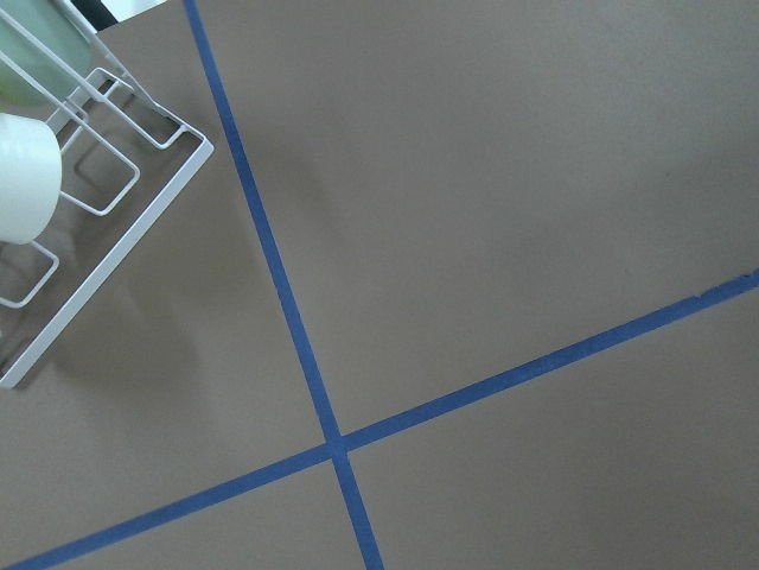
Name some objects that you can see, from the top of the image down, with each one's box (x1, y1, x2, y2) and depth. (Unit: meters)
1. white dish rack: [0, 0, 213, 388]; 0.404 m
2. light green plate: [0, 0, 91, 106]; 0.316 m
3. white cup: [0, 113, 62, 245]; 0.307 m

